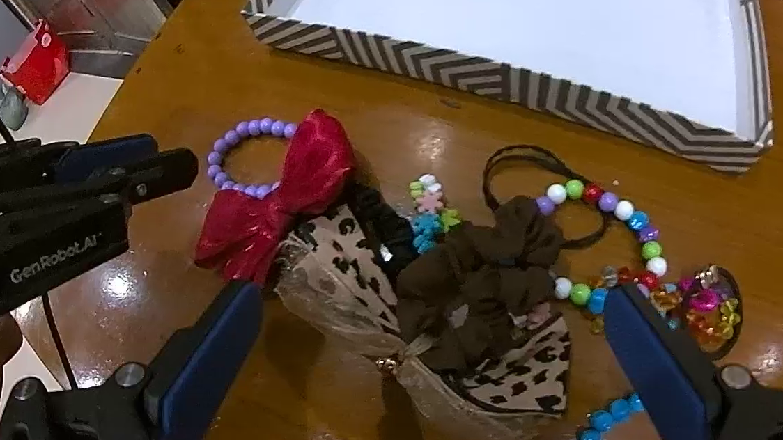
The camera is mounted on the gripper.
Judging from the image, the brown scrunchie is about 3 inches long.
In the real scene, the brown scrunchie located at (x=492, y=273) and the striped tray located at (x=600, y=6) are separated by 8 inches, point to point.
